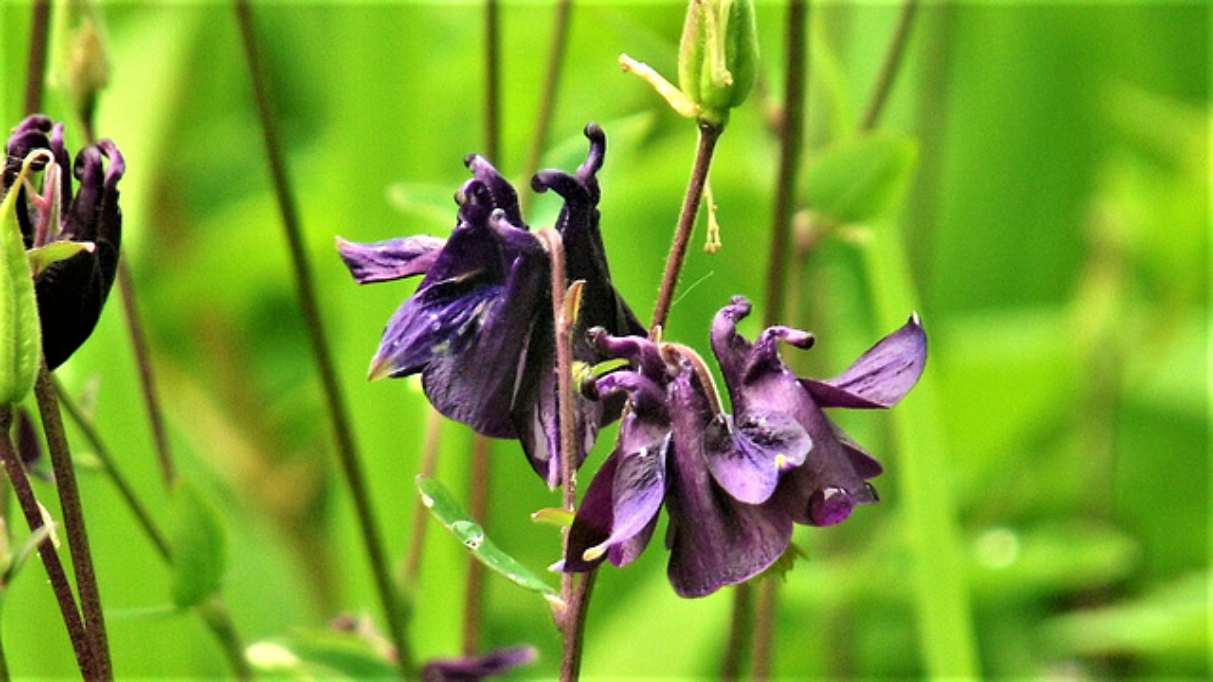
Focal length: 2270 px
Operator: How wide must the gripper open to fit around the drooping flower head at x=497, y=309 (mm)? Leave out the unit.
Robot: 34
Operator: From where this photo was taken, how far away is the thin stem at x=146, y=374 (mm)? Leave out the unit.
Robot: 380
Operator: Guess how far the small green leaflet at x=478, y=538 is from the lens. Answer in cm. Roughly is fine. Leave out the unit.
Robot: 26
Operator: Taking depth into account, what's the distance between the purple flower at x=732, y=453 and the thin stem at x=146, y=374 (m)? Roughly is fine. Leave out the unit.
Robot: 0.15
